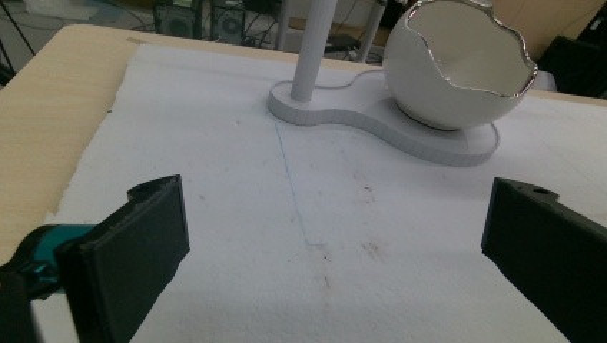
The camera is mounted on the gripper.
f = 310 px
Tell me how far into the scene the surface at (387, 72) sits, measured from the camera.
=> 30.0 cm
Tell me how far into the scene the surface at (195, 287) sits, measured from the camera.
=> 15.7 cm
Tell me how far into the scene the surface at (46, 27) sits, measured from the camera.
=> 162.9 cm
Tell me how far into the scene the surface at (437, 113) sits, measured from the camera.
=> 28.0 cm
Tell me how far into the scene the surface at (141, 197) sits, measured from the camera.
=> 7.2 cm
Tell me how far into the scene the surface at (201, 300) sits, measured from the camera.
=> 15.3 cm
